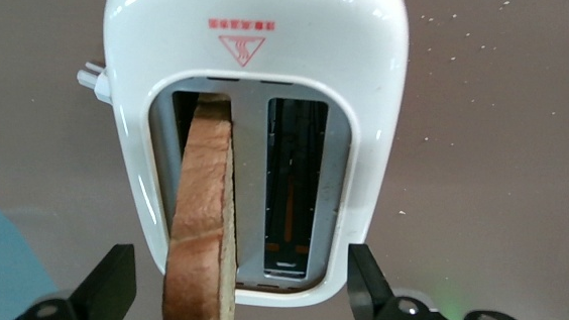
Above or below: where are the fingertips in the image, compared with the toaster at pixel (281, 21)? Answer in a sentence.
The fingertips appear below the toaster at pixel (281, 21) in the image.
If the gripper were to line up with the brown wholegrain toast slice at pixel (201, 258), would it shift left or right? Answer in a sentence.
For alignment with the brown wholegrain toast slice at pixel (201, 258), the direction of travel is left.
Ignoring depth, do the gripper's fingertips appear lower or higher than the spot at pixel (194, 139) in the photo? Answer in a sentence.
The gripper's fingertips are lower in the photo.
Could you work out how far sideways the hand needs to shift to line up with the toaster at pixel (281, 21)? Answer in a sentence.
Lining my fingers up with the toaster at pixel (281, 21) takes a sideways move of 0.016 meters to the right.
